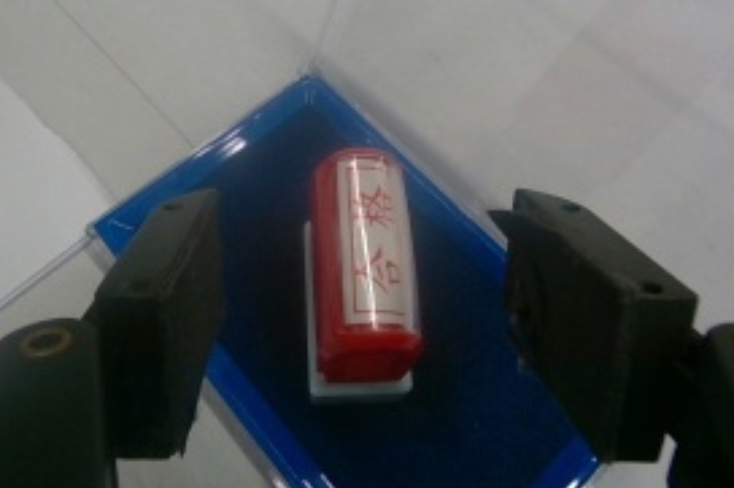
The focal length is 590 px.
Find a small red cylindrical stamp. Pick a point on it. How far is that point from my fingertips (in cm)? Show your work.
Where the fingertips would meet: pixel (358, 235), depth ≈ 11.2 cm
Small red cylindrical stamp: pixel (371, 343), depth ≈ 11.1 cm
Ahead = object depth - fingertip depth = 11.1 - 11.2 = -0.1 cm
Right of the fingertips ≈ 0.2 cm
Down from the fingertips ≈ 2.0 cm
Total distance = sqrt(ahead^2 + right^2 + down^2) = sqrt((-0.1)^2 + 0.2^2 + 2.0^2) = 2.0 cm
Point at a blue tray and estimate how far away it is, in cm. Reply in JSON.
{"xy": [465, 454], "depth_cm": 14.0}
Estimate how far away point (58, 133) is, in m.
0.199
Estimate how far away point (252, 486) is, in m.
0.151
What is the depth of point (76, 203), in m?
0.185
